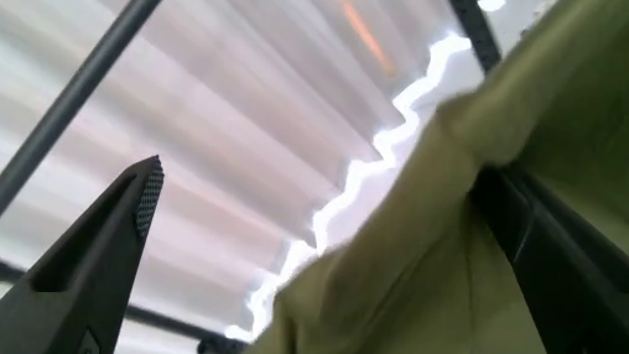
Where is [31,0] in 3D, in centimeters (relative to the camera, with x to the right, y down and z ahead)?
(-61.3, -38.4, 81.5)

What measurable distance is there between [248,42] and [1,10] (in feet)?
1.93

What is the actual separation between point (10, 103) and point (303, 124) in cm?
83.0

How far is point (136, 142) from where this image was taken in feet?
3.48

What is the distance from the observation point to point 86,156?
3.277 feet

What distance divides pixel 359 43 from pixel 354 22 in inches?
2.82

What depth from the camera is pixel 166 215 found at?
1.19m

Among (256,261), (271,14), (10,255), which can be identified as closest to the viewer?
(10,255)

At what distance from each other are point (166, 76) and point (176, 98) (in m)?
0.07

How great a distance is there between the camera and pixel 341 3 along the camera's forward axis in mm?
1277

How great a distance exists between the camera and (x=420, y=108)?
1.57 metres

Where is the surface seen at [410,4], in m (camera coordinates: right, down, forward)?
(0.342, -0.619, 1.452)

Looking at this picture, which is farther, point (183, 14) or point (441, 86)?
point (441, 86)

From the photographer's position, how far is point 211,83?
112.4 cm

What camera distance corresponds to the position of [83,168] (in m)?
1.01

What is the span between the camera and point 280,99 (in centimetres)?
127.0

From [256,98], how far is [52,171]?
1.966ft

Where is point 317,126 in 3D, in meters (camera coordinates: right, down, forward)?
(0.010, -0.175, 1.397)

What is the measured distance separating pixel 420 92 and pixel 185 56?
37.09 inches

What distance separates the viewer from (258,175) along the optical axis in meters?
1.34

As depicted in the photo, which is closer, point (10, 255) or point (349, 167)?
point (10, 255)

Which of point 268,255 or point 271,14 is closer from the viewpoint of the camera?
point 271,14

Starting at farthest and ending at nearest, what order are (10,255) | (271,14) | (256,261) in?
(256,261), (271,14), (10,255)
